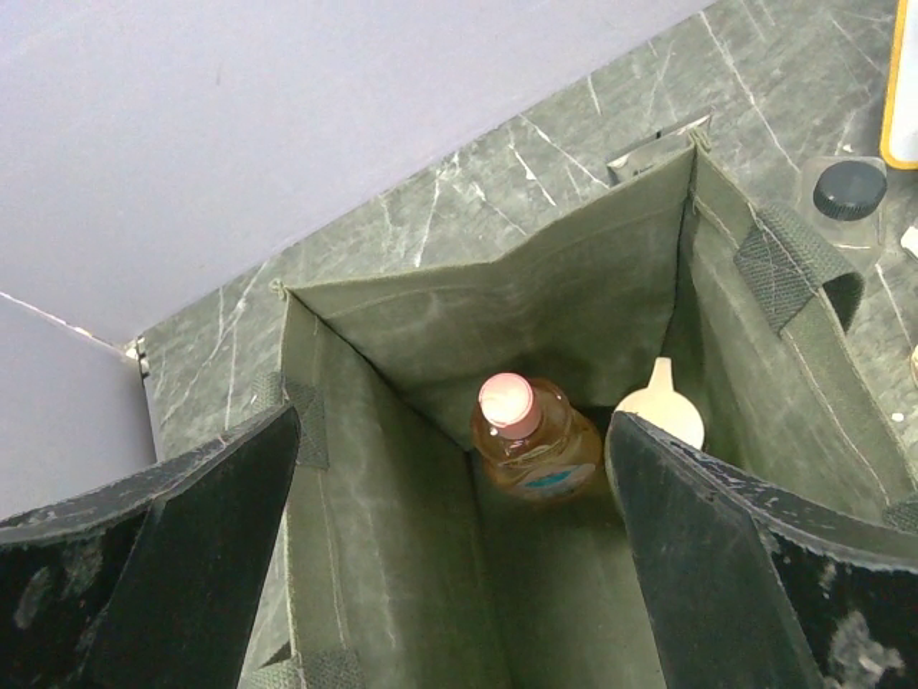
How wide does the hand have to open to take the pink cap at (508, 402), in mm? 29 millimeters.
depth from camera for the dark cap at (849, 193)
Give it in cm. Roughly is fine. 33 centimeters.
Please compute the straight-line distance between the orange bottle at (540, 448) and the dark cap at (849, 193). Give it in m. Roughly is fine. 0.24 meters.
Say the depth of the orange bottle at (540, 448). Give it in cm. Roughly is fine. 34 centimeters.
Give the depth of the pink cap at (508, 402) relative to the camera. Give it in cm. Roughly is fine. 31 centimeters.
